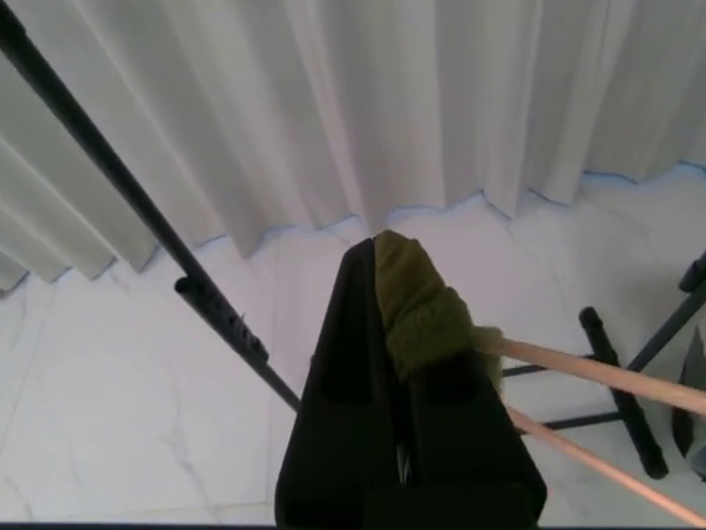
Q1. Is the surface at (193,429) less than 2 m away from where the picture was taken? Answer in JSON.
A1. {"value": true}

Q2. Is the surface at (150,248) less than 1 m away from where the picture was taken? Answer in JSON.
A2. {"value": false}

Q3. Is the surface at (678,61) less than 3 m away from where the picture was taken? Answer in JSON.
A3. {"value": true}

